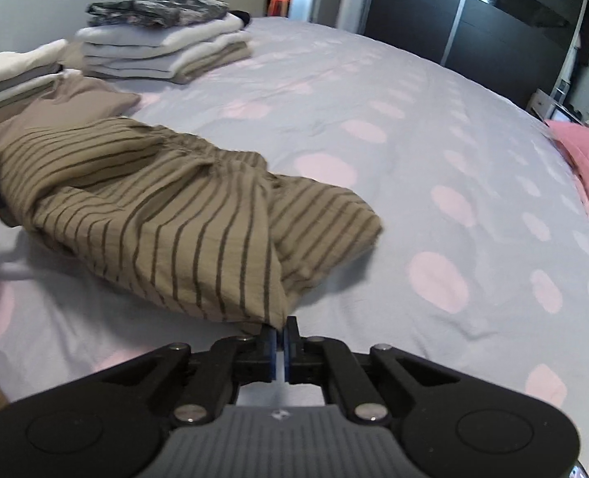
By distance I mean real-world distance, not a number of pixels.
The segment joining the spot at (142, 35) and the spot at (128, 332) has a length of 50 cm.
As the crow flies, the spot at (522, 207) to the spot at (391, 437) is 55 cm.
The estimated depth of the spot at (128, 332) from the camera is 20 cm.
